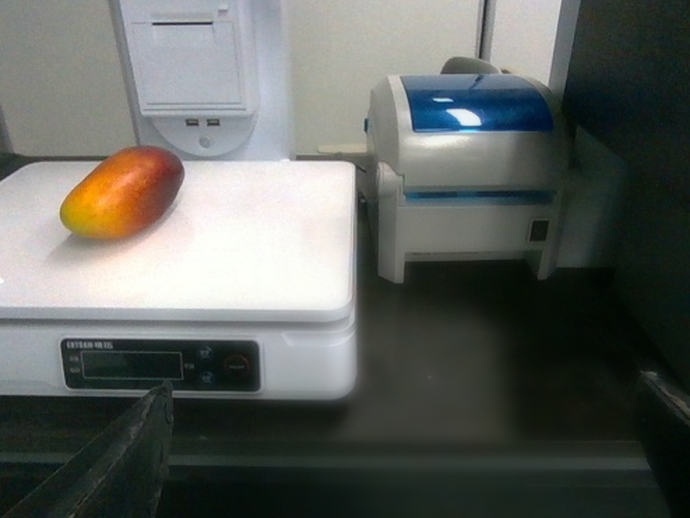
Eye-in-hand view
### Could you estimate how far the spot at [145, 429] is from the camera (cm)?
8.6

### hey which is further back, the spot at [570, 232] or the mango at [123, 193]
spot at [570, 232]

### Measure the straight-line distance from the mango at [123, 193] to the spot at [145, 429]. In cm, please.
36.6

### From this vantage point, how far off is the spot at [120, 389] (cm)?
37.2

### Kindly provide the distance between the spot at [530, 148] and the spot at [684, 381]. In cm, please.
22.1

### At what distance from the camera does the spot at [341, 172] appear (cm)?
57.4

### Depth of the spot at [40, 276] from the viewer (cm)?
38.9

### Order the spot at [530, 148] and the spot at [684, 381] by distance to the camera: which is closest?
spot at [684, 381]

